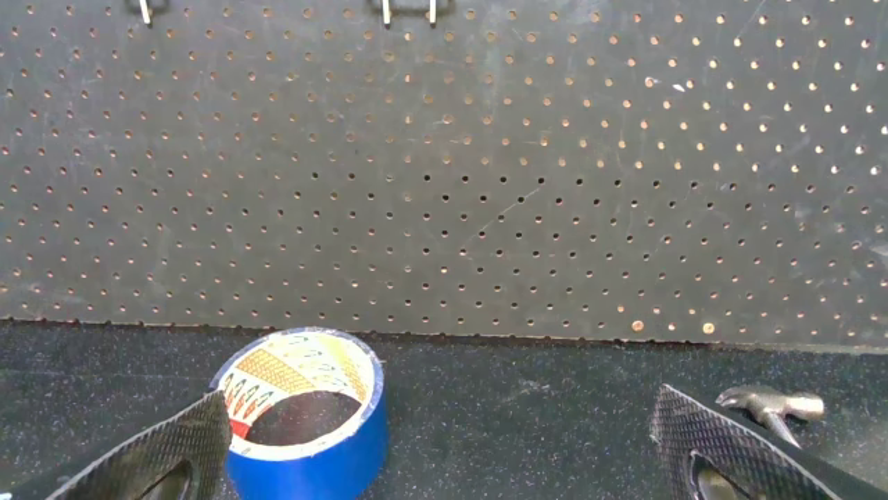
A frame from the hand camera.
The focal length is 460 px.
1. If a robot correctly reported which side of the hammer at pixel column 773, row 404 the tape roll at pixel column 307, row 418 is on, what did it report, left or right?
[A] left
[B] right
A
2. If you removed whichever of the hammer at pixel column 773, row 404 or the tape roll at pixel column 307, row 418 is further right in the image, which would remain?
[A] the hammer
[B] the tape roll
B
